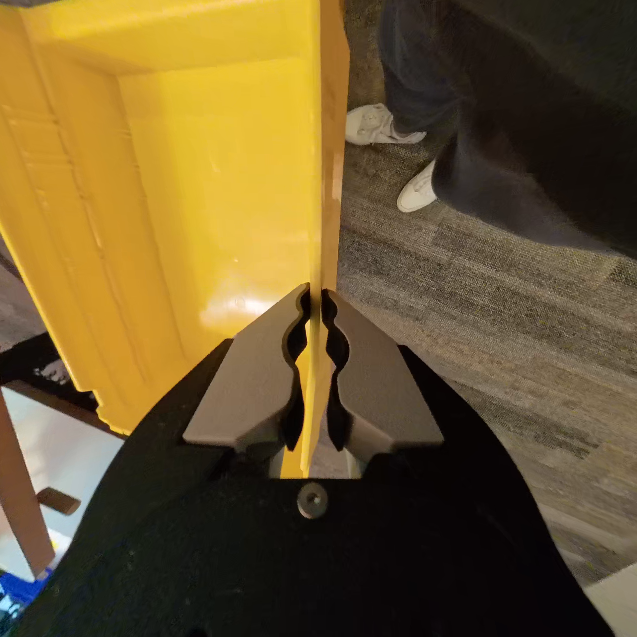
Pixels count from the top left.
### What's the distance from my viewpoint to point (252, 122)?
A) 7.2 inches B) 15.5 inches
A) 7.2 inches

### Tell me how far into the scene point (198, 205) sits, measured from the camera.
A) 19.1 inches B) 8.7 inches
B) 8.7 inches

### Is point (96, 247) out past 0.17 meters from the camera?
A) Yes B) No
A) Yes

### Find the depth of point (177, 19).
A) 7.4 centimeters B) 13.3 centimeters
B) 13.3 centimeters

